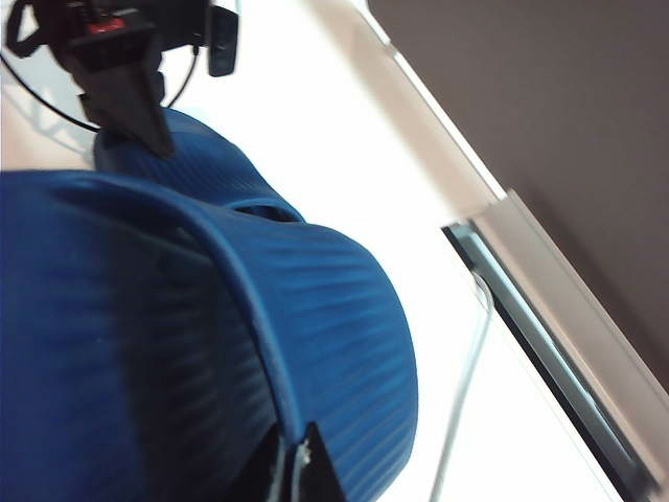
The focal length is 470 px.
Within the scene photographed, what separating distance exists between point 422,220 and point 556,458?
30.0 cm

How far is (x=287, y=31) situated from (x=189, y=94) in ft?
0.752

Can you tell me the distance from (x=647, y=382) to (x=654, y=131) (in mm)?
278

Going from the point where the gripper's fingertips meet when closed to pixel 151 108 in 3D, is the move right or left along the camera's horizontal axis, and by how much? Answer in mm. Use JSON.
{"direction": "left", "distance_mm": 115}

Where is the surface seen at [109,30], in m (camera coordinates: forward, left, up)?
(0.299, 0.145, 0.137)

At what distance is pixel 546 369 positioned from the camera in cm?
55.1

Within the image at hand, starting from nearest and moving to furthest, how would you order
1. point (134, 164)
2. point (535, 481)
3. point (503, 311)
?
1. point (134, 164)
2. point (535, 481)
3. point (503, 311)

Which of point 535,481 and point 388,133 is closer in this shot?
point 535,481

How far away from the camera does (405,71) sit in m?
0.782

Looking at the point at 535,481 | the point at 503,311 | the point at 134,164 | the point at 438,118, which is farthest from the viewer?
the point at 438,118

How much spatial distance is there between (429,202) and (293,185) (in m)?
0.192

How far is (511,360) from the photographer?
535 millimetres

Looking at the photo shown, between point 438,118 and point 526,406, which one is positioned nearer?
point 526,406

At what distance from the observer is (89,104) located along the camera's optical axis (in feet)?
1.055

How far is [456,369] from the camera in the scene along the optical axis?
1.625 ft

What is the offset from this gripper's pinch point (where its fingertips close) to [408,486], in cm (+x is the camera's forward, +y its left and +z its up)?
(31.1, -6.7, -16.5)

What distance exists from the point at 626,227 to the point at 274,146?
0.419 meters

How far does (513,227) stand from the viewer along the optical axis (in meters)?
0.630

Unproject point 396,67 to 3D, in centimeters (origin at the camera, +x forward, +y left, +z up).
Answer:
(78.3, -9.2, 29.9)

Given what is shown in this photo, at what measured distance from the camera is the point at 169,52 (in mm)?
574

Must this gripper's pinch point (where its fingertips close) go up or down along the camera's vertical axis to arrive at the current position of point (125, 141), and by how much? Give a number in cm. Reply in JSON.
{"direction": "up", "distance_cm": 11.0}

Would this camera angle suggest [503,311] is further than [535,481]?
Yes

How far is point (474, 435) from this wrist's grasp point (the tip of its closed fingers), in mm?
415

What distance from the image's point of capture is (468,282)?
22.66 inches

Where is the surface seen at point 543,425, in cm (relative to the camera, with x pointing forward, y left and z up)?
(50.3, -21.3, -18.5)

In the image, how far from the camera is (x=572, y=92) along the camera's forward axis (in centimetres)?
55.9
